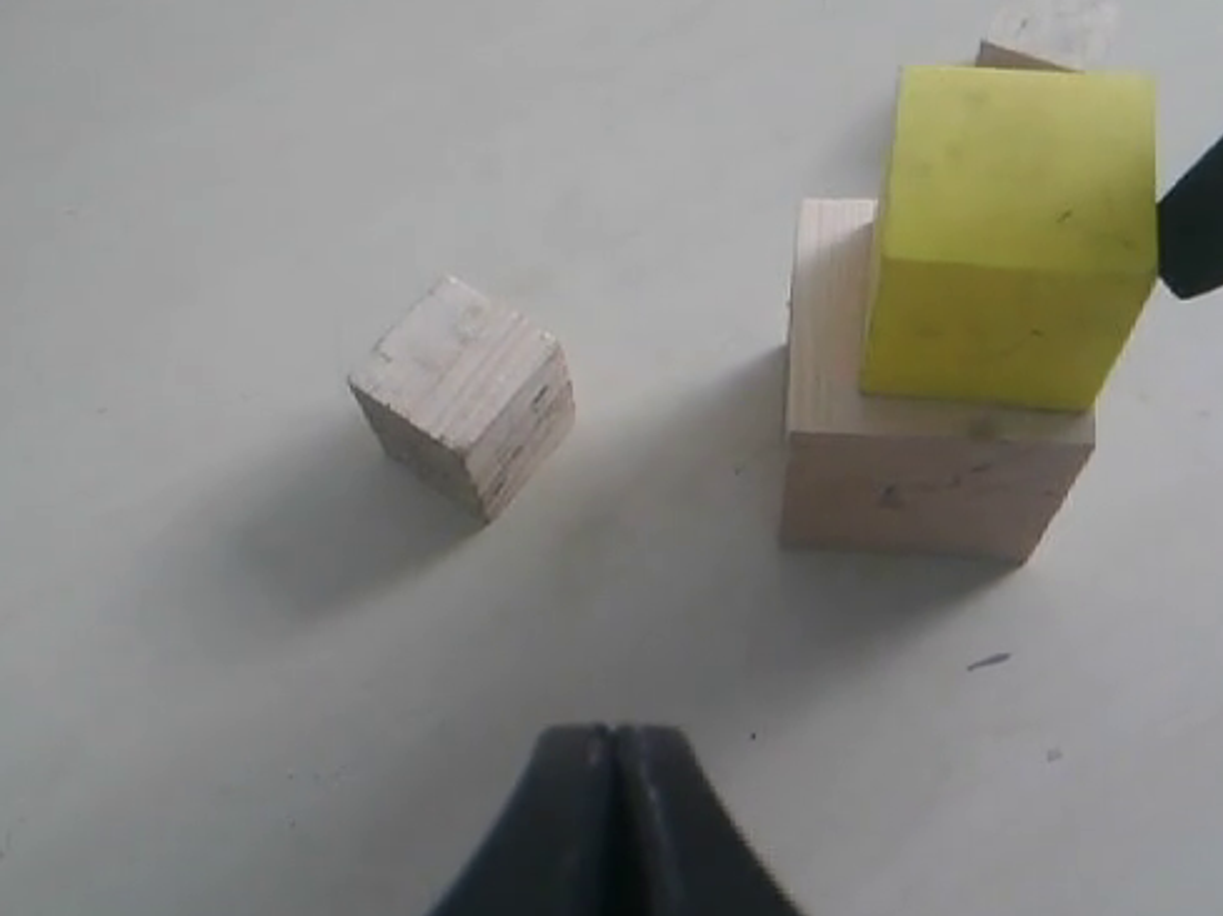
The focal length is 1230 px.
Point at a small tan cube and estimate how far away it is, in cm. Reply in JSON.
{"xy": [1044, 21], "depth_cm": 43.9}
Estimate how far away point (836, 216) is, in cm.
36.3
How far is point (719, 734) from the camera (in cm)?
37.8
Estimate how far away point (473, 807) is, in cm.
37.4
